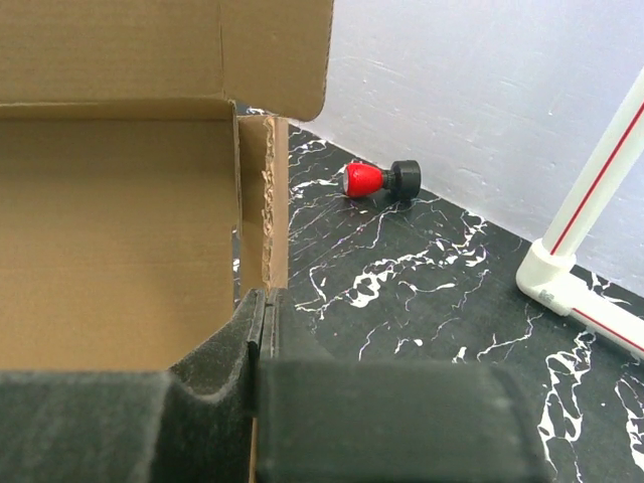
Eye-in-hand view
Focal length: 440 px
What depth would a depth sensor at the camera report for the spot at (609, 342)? 37 cm
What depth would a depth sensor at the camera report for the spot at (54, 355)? 20 cm
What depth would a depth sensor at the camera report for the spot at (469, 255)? 43 cm
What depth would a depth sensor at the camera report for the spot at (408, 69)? 47 cm
